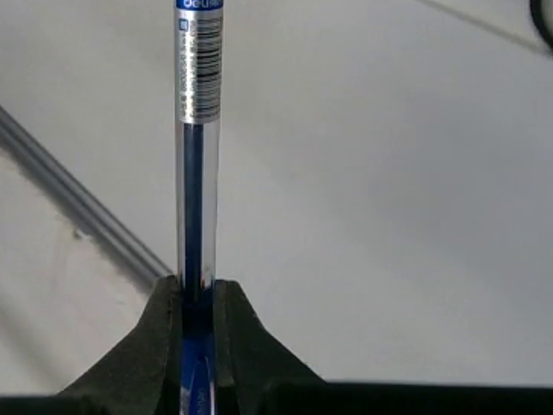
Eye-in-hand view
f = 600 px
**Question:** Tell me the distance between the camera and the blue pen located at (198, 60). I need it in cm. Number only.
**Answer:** 10.6

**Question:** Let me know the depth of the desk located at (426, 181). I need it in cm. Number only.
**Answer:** 28.6

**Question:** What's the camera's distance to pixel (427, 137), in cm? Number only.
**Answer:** 27.6

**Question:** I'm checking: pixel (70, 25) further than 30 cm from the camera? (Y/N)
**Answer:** Y

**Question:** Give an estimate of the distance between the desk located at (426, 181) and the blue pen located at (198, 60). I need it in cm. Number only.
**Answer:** 19.8

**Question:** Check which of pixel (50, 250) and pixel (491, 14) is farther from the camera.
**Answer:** pixel (50, 250)

